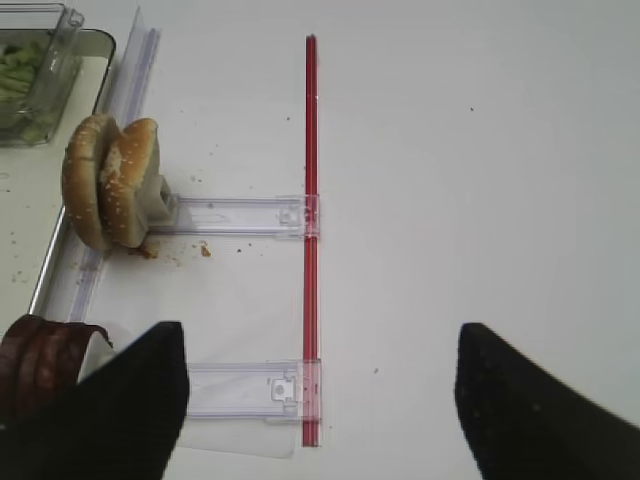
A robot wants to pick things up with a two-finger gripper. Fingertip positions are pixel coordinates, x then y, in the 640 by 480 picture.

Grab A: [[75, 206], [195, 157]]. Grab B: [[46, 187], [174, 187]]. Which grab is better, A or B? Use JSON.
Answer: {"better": "B", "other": "slips"}

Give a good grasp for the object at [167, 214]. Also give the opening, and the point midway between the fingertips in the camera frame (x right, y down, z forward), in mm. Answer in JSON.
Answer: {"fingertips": [[51, 177], [178, 169]], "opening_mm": 83, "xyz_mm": [-140, -35, 332]}

